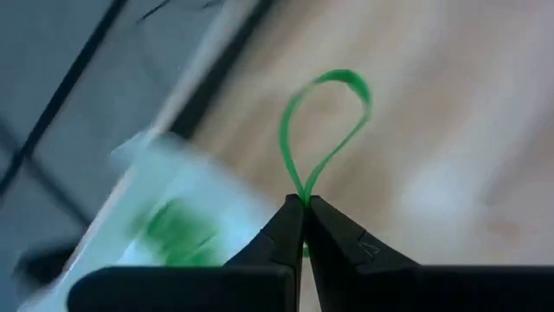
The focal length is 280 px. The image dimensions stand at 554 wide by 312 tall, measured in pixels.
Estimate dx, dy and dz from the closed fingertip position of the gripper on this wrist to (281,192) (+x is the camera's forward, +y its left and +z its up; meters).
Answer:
(0.140, 0.008, -0.011)

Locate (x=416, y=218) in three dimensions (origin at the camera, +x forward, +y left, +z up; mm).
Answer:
(225, -111, -48)

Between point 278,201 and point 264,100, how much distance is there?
9.1cm

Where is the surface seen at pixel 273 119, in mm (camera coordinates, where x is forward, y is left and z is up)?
(253, 5, 36)

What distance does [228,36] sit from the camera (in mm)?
252

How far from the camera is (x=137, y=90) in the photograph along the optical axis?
1271mm

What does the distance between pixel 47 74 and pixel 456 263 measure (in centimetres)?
182.5

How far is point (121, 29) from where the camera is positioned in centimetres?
130.3

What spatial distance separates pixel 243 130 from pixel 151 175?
0.09m

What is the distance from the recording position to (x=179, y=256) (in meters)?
0.26

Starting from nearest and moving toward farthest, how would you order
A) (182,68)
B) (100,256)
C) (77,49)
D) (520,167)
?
(520,167) → (100,256) → (182,68) → (77,49)

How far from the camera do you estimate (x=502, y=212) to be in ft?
0.69

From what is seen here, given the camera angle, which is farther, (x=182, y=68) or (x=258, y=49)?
(x=182, y=68)

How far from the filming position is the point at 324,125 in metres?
0.24

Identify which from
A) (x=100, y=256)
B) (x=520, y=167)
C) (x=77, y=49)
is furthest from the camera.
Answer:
(x=77, y=49)

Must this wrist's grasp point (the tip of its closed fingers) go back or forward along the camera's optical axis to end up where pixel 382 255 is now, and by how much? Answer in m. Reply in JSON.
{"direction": "back", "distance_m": 0.048}

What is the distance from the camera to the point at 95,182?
130.6 cm

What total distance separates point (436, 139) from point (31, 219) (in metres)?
1.82

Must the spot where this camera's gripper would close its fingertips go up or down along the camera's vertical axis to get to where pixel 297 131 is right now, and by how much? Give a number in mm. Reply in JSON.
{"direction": "up", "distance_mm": 43}

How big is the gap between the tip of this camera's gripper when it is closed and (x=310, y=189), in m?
0.14

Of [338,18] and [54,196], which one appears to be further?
[54,196]

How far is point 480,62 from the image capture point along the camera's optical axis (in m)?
0.22

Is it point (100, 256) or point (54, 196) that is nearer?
point (100, 256)

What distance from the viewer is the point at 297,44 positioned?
9.84 inches

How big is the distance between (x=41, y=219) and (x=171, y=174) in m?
1.57

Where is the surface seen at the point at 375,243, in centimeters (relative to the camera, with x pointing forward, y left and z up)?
(6.8, -2.3, -2.1)

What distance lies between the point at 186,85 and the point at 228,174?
9.2cm
